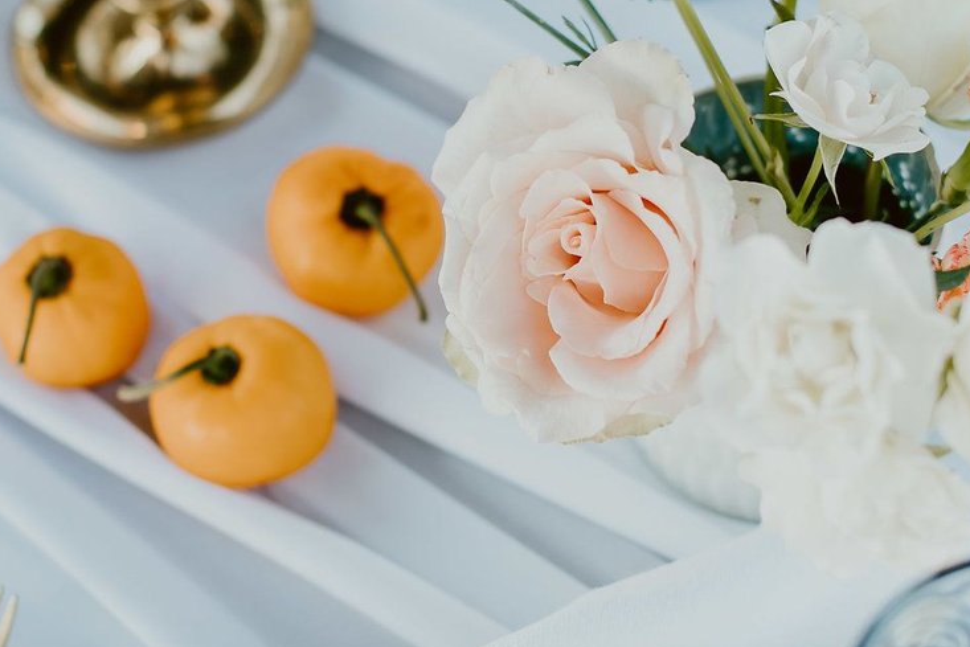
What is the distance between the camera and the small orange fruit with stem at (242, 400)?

78.0 cm

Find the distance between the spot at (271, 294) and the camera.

84.8 cm

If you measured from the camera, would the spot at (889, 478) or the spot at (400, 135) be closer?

The spot at (889, 478)

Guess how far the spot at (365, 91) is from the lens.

89.9 cm

